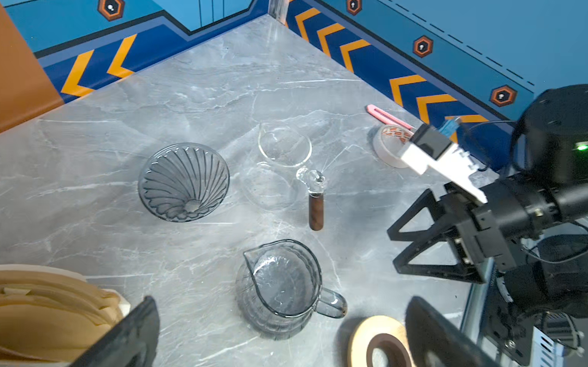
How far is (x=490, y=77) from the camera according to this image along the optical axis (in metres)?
0.56

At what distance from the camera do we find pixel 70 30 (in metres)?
0.39

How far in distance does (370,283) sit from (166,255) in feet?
0.99

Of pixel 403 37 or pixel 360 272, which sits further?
pixel 403 37

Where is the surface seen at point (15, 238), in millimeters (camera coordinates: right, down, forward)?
(-360, 66, 319)

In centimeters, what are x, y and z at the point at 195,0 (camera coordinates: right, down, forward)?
(-21.7, -37.8, 53.1)

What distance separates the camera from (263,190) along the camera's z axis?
438 mm

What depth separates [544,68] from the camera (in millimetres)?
500

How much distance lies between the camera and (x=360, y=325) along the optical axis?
13.90 inches

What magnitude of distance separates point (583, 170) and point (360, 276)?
0.897 ft

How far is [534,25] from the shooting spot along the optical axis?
47.3cm

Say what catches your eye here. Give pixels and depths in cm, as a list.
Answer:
- coffee filters (27, 310): 21.9 cm

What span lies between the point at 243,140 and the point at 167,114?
0.15 metres

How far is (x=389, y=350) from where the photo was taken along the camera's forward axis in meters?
0.36

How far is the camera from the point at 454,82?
601mm

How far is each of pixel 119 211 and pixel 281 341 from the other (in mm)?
284

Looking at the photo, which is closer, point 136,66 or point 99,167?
point 99,167

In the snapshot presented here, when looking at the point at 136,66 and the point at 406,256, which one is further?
the point at 136,66
